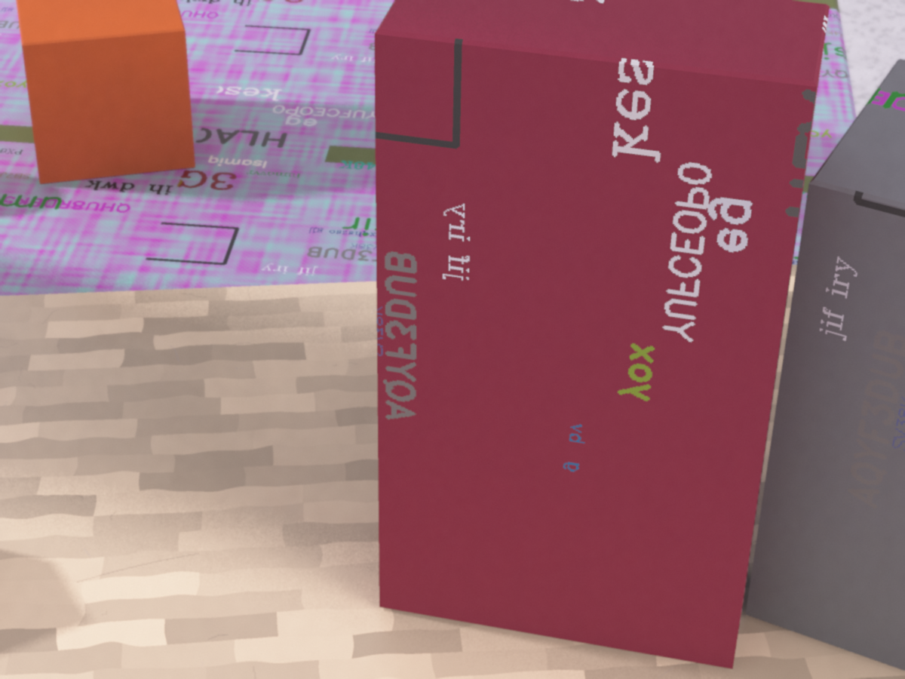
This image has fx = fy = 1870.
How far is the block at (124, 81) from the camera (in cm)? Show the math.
Real size ~ 5.4 cm
Edges: (28, 92), (187, 75)
Size in pixels = sqrt((187 - 28)**2 + (92 - 75)**2) = 160 px
Distance = focal length * real size / size in pixels = 1870 * 5.4 / 160 = 63.1 cm
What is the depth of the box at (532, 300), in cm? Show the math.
Real size ~ 9.1 cm
Edges: (377, 278), (781, 336)
Size in pixels = sqrt((781 - 377)**2 + (336 - 278)**2) = 408 px
Distance = focal length * real size / size in pixels = 1870 * 9.1 / 408 = 41.7 cm
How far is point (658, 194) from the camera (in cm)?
39.5
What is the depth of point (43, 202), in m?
0.65
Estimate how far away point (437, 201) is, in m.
0.41
